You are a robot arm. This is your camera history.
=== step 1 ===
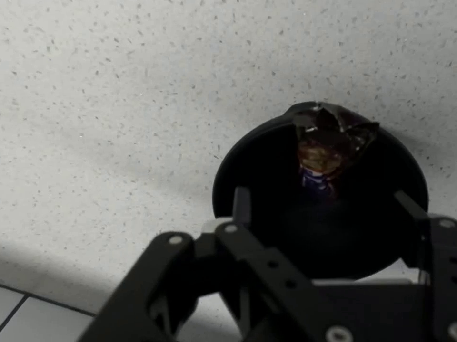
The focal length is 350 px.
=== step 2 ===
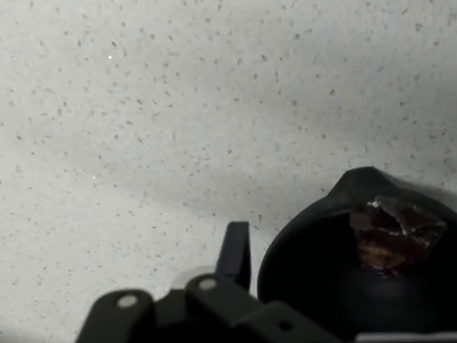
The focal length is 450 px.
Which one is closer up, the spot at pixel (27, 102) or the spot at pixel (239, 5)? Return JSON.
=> {"estimate": "spot at pixel (239, 5)"}
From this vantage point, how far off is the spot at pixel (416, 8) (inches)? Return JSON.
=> {"estimate_in": 7.9}
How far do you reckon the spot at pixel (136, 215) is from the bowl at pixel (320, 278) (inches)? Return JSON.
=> {"estimate_in": 5.1}
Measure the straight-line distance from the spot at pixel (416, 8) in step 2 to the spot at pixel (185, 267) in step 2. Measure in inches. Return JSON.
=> {"estimate_in": 8.7}
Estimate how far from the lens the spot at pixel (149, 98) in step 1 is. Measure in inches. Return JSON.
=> {"estimate_in": 9.8}
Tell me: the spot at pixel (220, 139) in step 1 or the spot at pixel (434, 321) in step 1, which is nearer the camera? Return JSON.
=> {"estimate": "spot at pixel (434, 321) in step 1"}
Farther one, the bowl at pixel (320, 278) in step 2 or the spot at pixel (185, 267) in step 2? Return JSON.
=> {"estimate": "spot at pixel (185, 267) in step 2"}
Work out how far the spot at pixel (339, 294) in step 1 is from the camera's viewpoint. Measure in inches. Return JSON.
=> {"estimate_in": 3.5}
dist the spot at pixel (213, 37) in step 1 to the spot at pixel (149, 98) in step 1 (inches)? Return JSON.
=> {"estimate_in": 2.6}
